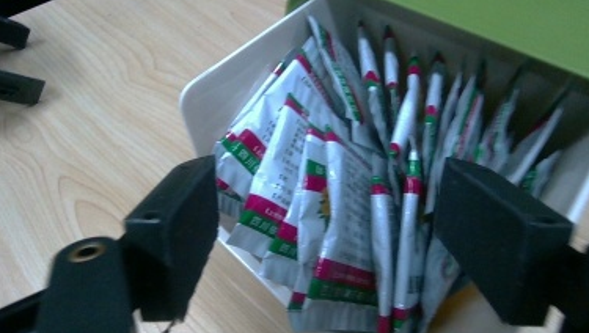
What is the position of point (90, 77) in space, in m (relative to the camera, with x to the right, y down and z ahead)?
(-0.191, -0.083, 0.315)

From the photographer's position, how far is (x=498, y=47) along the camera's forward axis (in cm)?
15.8

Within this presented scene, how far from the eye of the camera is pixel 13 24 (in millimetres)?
326

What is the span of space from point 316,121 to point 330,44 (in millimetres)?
43

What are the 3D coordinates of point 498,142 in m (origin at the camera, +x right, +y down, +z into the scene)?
(0.080, -0.010, 0.133)

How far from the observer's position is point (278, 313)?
19.3 cm

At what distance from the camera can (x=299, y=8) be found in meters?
0.163

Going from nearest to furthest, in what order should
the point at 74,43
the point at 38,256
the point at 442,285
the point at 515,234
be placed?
the point at 515,234, the point at 442,285, the point at 38,256, the point at 74,43

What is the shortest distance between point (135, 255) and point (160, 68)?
29.2 cm

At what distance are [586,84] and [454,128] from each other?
0.177ft

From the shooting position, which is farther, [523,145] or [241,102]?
[241,102]

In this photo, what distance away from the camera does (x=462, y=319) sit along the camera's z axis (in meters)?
0.124

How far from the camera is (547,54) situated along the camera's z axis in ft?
0.396

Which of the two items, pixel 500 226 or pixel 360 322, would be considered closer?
pixel 500 226

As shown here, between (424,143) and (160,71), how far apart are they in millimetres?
263

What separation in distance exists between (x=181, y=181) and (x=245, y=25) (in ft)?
1.034

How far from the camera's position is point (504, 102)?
145 millimetres

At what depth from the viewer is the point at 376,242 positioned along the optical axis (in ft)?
0.419

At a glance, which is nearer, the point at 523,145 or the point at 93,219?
the point at 523,145

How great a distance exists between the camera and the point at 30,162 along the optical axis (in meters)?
0.259

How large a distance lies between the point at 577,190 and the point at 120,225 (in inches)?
9.44

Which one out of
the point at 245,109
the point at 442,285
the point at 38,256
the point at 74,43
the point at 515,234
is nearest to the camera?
the point at 515,234

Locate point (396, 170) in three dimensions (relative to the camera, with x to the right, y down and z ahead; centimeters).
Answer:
(4.3, 0.2, 14.4)
